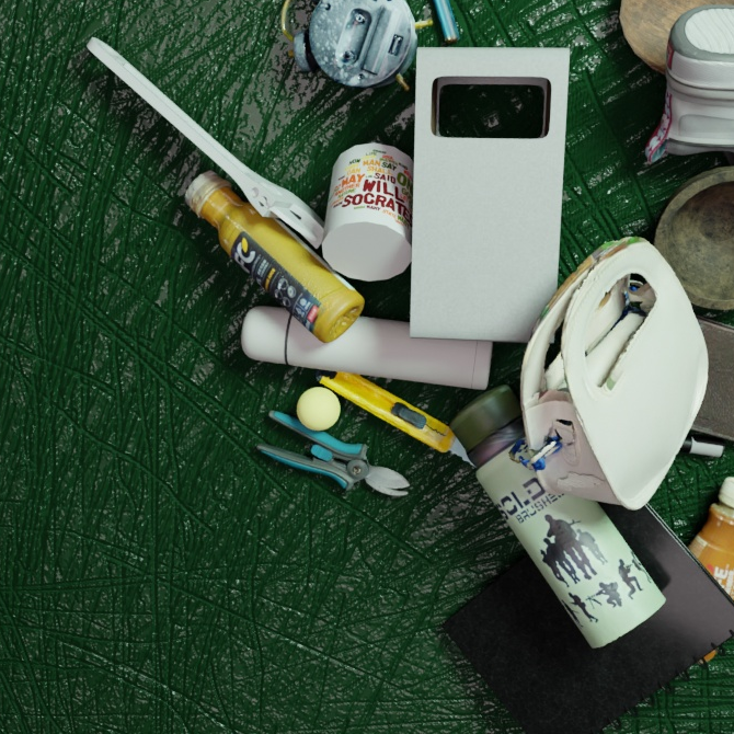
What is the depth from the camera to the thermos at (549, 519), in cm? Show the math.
Opposite edges: (474, 399), (635, 628)
Physical span across the line of sight ≈ 24.4 cm
Apparent span = sqrt((635 - 474)^2 + (628 - 399)^2) = 280 px
Focal length ≈ 1010 px
Distance from the camera = focal length * physical span / apparent span = 1010 * 24.4 / 280 = 88.0 cm
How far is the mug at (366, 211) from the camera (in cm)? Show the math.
Opposite edges: (368, 143), (366, 281)
Physical span across the line of sight ≈ 11.9 cm
Apparent span = sqrt((368 - 366)^2 + (281 - 143)^2) = 138 px
Distance from the camera = focal length * physical span / apparent span = 1010 * 11.9 / 138 = 87.1 cm
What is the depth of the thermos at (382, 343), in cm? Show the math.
Opposite edges: (240, 331), (491, 362)
Physical span across the line of sight ≈ 22.8 cm
Apparent span = sqrt((491 - 240)^2 + (362 - 331)^2) = 253 px
Distance from the camera = focal length * physical span / apparent span = 1010 * 22.8 / 253 = 91.0 cm
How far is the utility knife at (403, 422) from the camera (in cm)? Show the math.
Opposite edges: (322, 376), (470, 459)
Physical span across the line of sight ≈ 15.7 cm
Apparent span = sqrt((470 - 322)^2 + (459 - 376)^2) = 170 px
Distance from the camera = focal length * physical span / apparent span = 1010 * 15.7 / 170 = 93.3 cm
